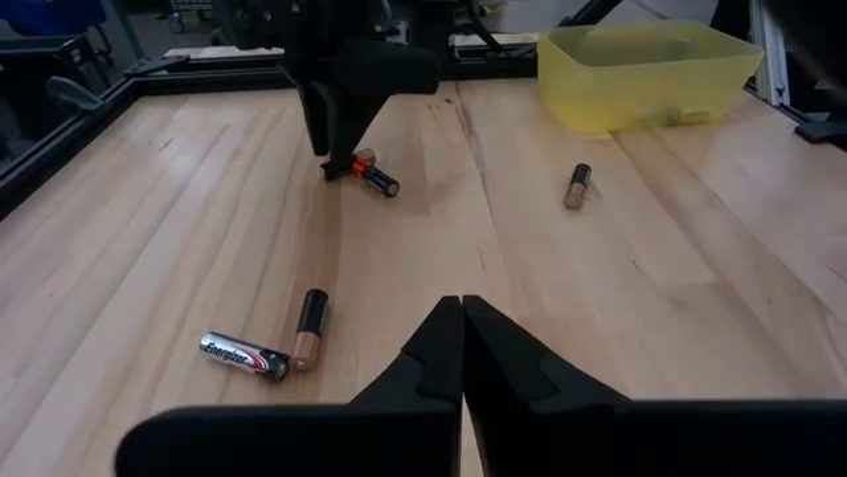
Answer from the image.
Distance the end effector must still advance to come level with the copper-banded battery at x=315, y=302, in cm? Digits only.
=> 13.1
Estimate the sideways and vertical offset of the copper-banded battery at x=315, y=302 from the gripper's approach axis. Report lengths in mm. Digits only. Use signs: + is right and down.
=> (-77, 66)
